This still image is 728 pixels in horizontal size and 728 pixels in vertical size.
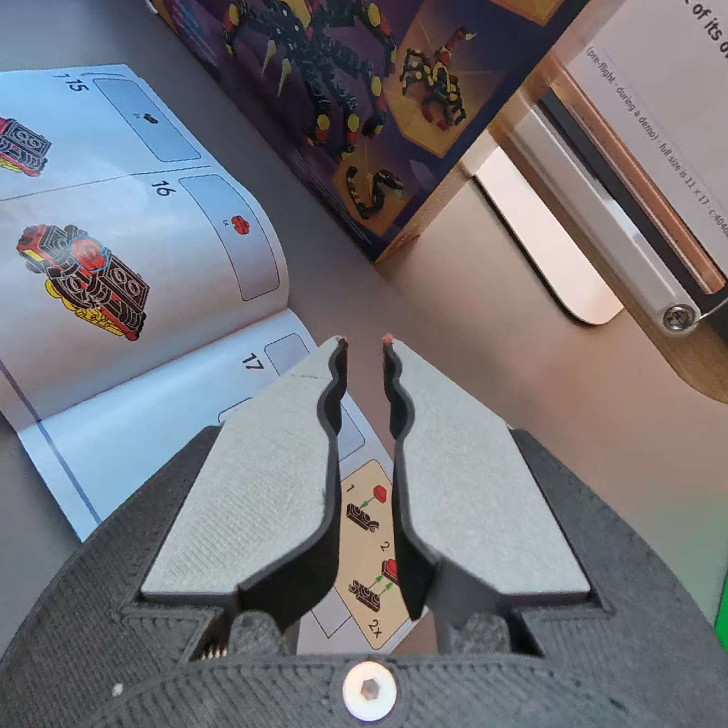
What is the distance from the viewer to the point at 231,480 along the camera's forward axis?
0.081 m

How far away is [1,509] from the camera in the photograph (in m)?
0.128

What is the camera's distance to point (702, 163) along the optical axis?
0.185m

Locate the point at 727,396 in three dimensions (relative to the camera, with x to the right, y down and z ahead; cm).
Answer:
(17.1, 1.6, 20.8)

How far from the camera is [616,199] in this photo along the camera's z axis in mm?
196

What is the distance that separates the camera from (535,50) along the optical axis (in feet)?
0.424

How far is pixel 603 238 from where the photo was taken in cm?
19.0

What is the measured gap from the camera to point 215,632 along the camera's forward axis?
0.058 m

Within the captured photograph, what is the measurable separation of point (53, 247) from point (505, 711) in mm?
160

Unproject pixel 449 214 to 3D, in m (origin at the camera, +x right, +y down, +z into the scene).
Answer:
(0.048, -0.084, 0.259)

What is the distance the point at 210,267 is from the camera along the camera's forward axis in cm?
16.0

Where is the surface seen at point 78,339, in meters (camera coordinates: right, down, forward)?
(-0.088, -0.007, 0.138)

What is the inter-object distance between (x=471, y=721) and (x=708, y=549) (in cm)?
29.2

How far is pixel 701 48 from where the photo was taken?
0.176 m
